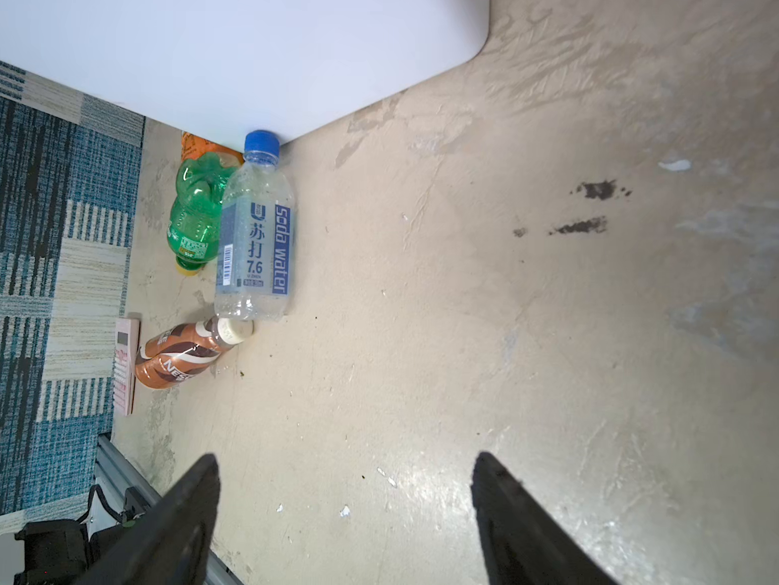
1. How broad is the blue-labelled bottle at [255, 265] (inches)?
2.5 inches
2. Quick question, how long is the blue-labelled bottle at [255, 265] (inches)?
6.4 inches
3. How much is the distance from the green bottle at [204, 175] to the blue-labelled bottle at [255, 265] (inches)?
4.2 inches
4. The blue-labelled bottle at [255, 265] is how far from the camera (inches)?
11.3 inches
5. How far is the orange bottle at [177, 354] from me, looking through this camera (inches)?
14.1 inches
